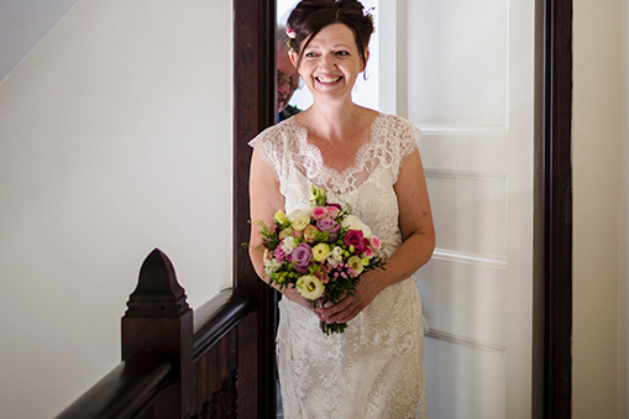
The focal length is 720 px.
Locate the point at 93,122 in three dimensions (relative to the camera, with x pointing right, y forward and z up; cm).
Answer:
(-75, 244, 29)

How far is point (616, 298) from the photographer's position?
7.51 feet

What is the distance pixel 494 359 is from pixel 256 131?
3.81 feet

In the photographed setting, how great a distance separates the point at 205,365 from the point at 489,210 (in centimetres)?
126

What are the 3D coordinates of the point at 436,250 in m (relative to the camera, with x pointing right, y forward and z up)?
(0.45, 2.70, -0.15)

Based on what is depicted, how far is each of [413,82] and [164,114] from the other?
95 cm

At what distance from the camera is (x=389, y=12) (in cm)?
278

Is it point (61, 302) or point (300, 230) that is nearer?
point (300, 230)

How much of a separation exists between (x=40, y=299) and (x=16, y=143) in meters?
0.55

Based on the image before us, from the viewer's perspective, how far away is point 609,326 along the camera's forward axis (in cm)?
230

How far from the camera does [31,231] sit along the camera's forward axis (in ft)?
8.22

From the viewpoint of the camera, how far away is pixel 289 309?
86.2 inches

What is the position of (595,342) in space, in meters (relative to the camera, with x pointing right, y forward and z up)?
(0.88, 2.31, -0.42)

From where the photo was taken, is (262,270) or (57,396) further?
(57,396)

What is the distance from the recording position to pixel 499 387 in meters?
2.58

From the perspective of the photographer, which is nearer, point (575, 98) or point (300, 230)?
point (300, 230)

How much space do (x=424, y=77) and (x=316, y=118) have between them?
66cm

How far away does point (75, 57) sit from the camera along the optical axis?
242 centimetres

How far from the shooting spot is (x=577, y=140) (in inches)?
89.1

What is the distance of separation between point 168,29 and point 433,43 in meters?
0.97

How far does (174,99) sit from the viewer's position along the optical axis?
240 cm
